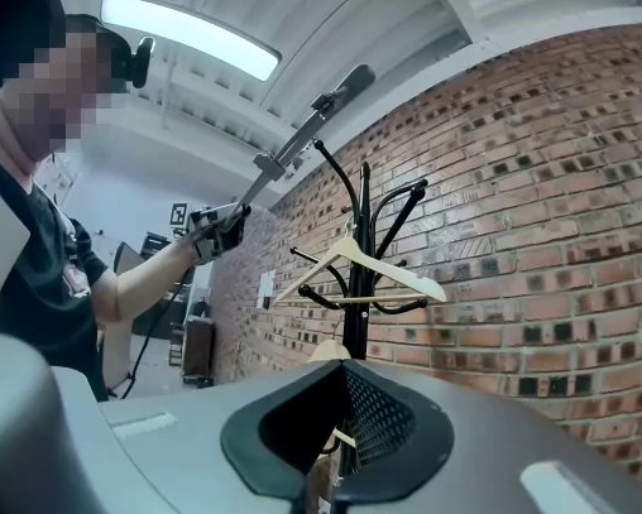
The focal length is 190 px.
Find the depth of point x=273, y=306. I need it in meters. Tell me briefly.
The depth of point x=273, y=306 is 1.36 metres.
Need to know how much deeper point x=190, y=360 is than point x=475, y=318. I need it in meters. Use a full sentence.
Along the viewing axis, point x=190, y=360 lies beyond point x=475, y=318 by 2.18 metres.
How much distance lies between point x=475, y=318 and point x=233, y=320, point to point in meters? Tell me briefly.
The estimated distance from point x=233, y=320 to point x=475, y=318 is 2.39 metres.
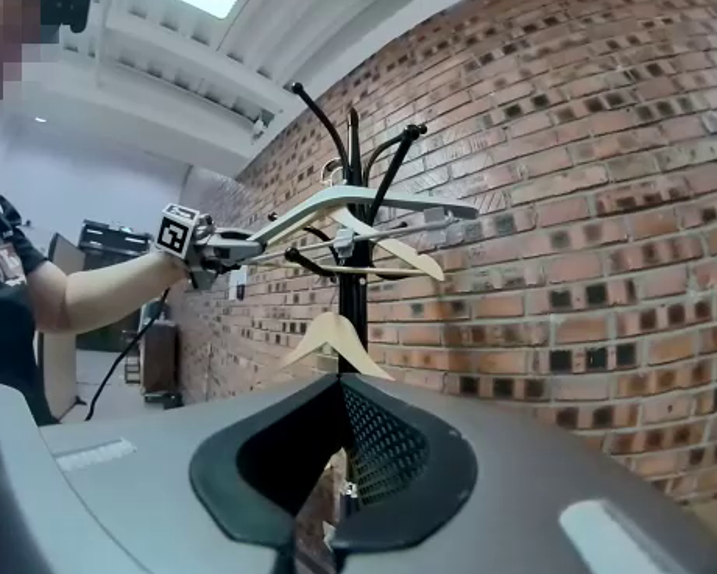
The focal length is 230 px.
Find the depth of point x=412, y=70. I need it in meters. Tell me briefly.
The depth of point x=412, y=70 is 0.67 metres.
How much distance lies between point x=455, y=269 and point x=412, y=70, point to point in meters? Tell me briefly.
The estimated distance from point x=412, y=70 to point x=455, y=269 is 0.77 metres.
